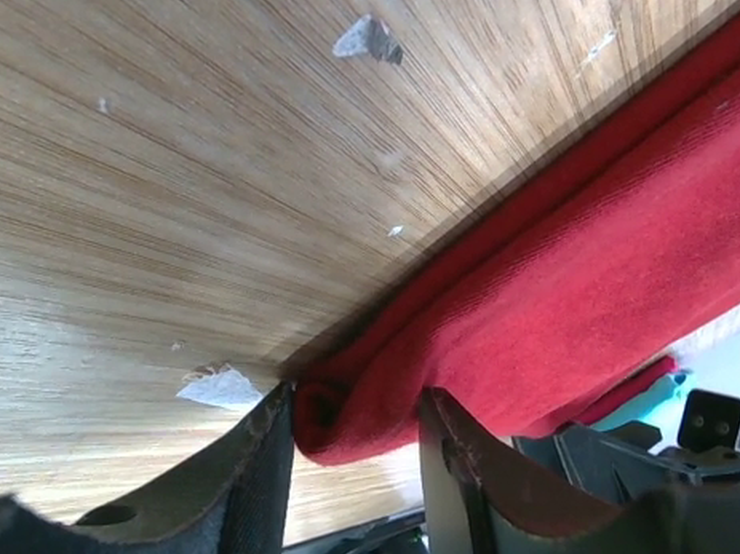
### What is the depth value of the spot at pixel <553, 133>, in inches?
4.4

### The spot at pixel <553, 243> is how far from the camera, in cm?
11.9

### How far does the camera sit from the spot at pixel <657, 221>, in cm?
15.0

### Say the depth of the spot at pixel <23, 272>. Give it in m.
0.075

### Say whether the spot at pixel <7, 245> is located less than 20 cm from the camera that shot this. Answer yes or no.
yes

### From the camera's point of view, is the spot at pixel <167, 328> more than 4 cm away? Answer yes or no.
yes

